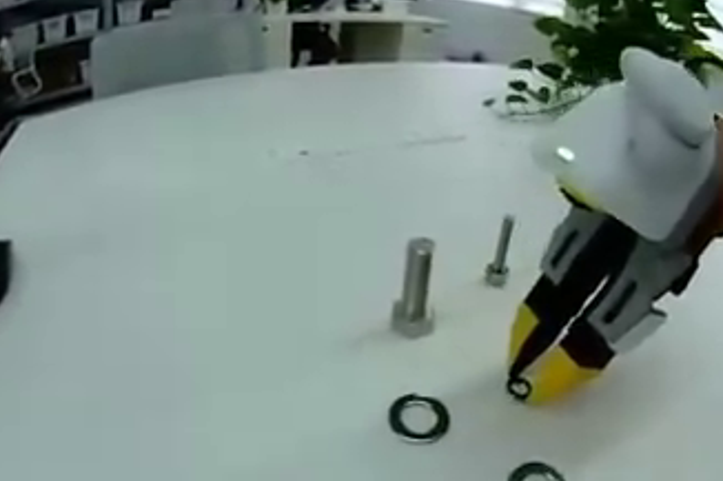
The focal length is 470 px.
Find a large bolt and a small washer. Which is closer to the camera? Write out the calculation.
Large bolt: at (411, 311), depth ≈ 32.2 cm
Small washer: at (435, 406), depth ≈ 28.0 cm
Comparison: 28.0 < 32.2
Closer: small washer
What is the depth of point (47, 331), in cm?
27.5
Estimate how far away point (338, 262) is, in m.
0.389
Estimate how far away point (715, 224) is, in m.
0.208
